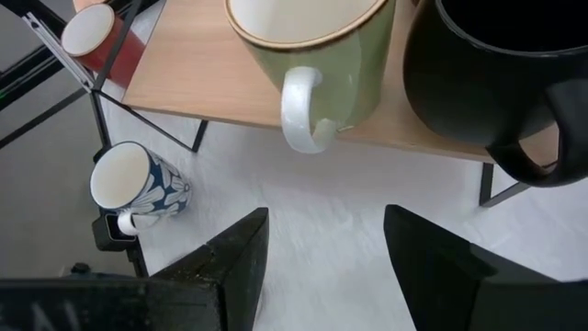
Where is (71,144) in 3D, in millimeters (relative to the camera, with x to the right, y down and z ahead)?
(-1297, -136, 1707)

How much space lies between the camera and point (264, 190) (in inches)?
16.10

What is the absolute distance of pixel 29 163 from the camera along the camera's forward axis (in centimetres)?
175.8

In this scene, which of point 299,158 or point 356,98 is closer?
point 356,98

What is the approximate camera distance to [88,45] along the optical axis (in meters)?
0.41

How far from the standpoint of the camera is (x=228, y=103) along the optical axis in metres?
0.28

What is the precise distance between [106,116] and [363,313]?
20.54 inches

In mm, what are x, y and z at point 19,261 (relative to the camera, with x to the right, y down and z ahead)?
(-1459, 493, 1564)

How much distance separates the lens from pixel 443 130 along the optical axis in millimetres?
193

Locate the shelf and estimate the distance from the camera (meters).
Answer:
(185, 74), 0.308 meters

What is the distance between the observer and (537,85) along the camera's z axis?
0.13 meters

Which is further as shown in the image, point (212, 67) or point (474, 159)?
point (212, 67)

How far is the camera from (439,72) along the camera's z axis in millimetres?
156

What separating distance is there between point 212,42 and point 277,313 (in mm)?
318

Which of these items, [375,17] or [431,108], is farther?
[431,108]

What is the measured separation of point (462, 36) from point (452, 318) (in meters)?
0.12

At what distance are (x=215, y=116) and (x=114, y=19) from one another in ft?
0.93

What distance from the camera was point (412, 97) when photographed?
0.19m
